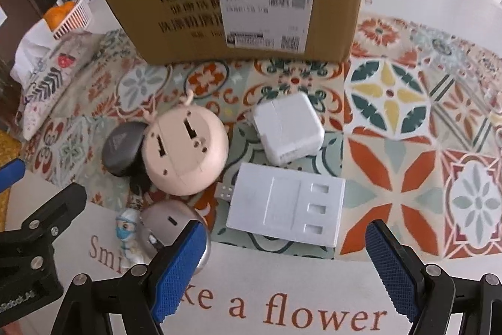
Who's closer to the camera, the patterned cloth near [450, 144] or the white power strip near [274, 202]? Format: JSON

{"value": "white power strip"}

teleop here, will the white power strip near [274, 202] fit between the pads at 76 mm open? Format: JSON

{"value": true}

What distance separates the white power strip near [274, 202] from the patterned cloth near [450, 144]? [mm] No need to be exact. Format: JSON

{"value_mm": 170}

real length of the white power strip near [274, 202]? [mm] No need to be exact. Format: JSON

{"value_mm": 89}

